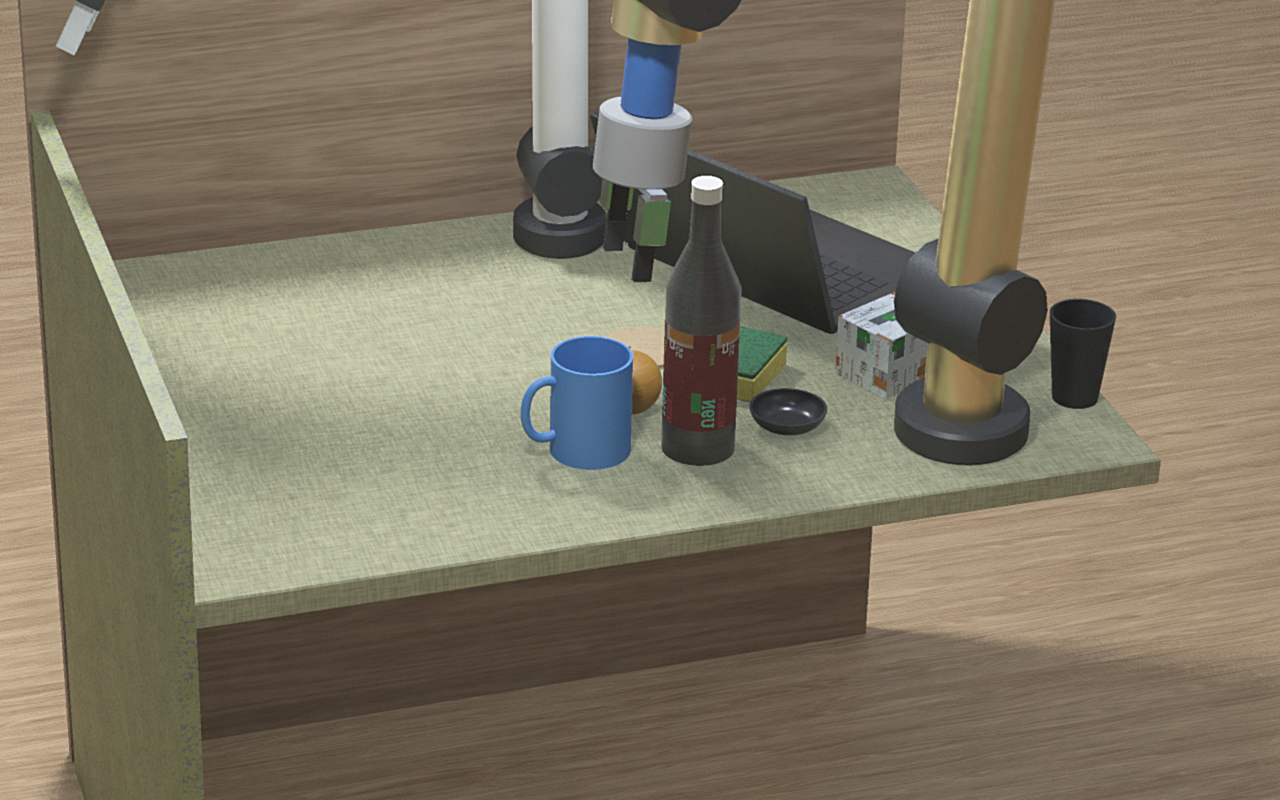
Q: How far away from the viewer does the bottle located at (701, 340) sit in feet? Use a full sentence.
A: Measured from the camera, the bottle located at (701, 340) is 11.5 feet away.
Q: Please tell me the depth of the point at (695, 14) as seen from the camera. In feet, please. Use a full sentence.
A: The point at (695, 14) appears at a camera distance of 10.0 feet.
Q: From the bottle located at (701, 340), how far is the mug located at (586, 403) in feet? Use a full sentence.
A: A string stretched from the bottle located at (701, 340) to the mug located at (586, 403) would measure 0.4 feet.
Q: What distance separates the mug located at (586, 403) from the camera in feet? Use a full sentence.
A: The mug located at (586, 403) has a depth from the camera of 11.6 feet.
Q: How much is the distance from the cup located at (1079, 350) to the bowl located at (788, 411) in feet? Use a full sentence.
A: The direct distance between the cup located at (1079, 350) and the bowl located at (788, 411) works out to 1.0 feet.
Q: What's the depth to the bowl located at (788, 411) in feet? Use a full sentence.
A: From the look of it, the bowl located at (788, 411) is 12.1 feet from the camera.
